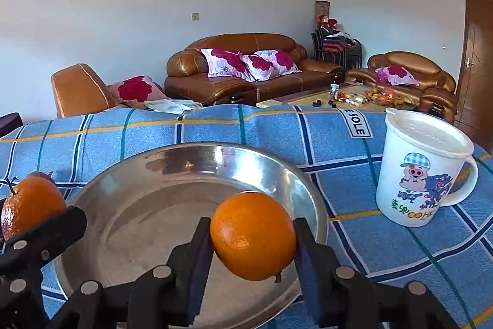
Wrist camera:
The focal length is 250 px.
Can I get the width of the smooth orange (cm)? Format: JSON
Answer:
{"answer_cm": 3.4}
